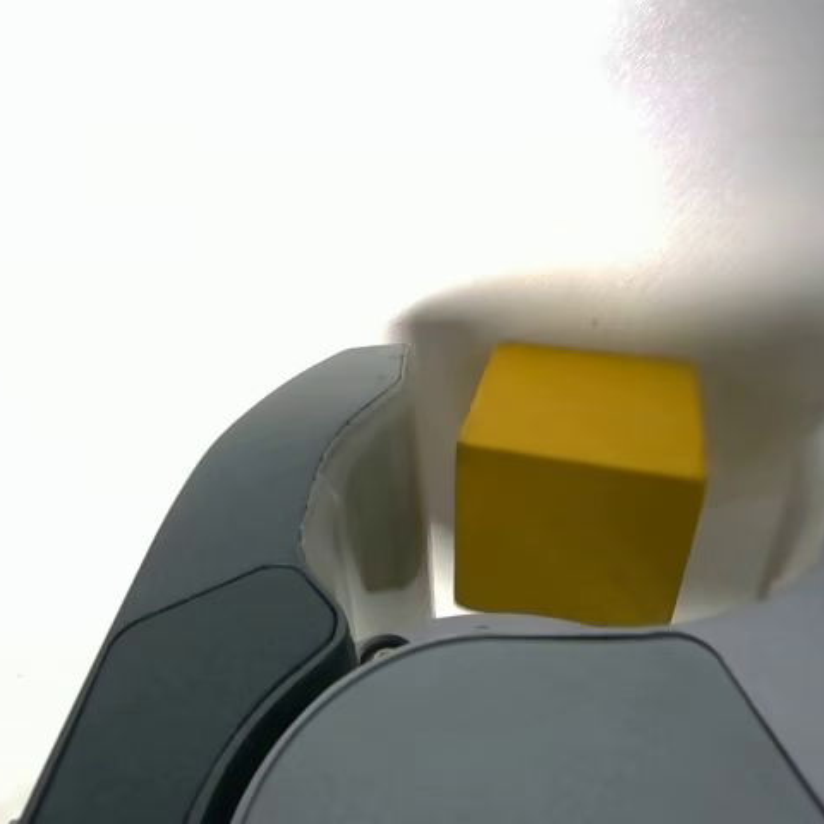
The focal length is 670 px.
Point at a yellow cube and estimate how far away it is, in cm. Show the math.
Location: (581, 450)
Edges: (457, 474), (703, 499)
Apparent size = √((703 − 457)² + (499 − 474)²) = 247 px
Real size ≈ 3.9 cm
Depth = focal length × real size ÷ apparent size = 670 × 3.9 ÷ 247 = 10.6 cm
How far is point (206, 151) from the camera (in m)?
0.141
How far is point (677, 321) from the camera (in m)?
0.129
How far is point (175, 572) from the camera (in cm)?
7.6
